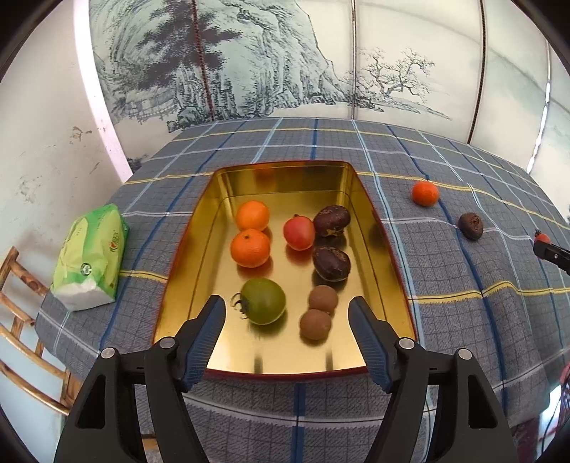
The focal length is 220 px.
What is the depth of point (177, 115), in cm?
64.8
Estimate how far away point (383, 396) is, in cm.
12.6
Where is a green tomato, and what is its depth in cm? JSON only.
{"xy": [263, 301], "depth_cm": 15.8}
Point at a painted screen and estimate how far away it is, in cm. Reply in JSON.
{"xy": [285, 64], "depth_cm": 52.8}
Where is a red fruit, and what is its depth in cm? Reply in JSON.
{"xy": [299, 232], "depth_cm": 21.2}
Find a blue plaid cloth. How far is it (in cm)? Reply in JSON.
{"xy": [463, 278], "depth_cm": 18.3}
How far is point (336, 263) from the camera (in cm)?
18.3
